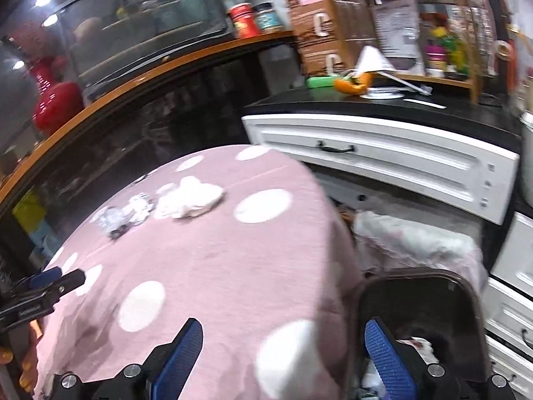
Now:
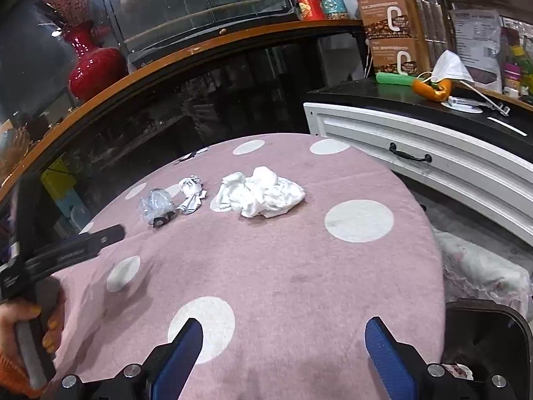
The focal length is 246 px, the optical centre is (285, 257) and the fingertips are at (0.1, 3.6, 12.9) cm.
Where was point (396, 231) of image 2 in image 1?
[291, 208]
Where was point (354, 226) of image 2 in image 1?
[257, 210]
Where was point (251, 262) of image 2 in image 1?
[178, 251]
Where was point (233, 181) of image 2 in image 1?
[166, 191]
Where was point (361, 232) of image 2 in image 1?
[262, 214]
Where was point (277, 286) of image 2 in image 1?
[195, 264]
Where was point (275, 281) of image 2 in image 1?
[194, 261]
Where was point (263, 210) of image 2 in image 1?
[188, 211]
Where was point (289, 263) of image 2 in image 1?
[205, 246]
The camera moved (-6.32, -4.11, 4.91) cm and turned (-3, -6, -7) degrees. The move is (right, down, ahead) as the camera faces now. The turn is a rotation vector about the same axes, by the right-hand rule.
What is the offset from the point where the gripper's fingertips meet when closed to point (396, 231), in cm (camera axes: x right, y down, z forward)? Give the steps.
Same point in image 1: (291, 208)
Lens distortion: too large to triangulate
Depth ≈ 21.7 cm
Right of the camera ≈ 10.6 cm
Down from the camera ≈ -2.5 cm
From the fingertips = (right, down, depth) - fingertips = (10.6, -2.5, 21.7) - (0.1, 3.6, 12.9) = (10.5, -6.1, 8.8) cm
Between the fingers? no
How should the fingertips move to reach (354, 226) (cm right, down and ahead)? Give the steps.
Same point in image 1: (257, 210)
Lens distortion: small
With the camera's turn undone = (257, 210) rotated by (3, 6, 7) degrees = (289, 195)
Disparity in x = 289 - 354 = -65 px
Pixels from centre = 289 - 285 = 4 px
Depth = (focal length × move right - pixels from centre × move ahead) / disparity = (246 × (-6.32) - 4 × 4.91) / (-65) = (-1554.72 - 19.64) / (-65) = -1574.36 / (-65) = 24.2 cm
Right of the camera ≈ 7.0 cm
Down from the camera ≈ -3.2 cm
From the fingertips = (right, down, depth) - fingertips = (7.0, -3.2, 24.2) - (0.1, 3.6, 12.9) = (6.9, -6.8, 11.3) cm
Between the fingers? no
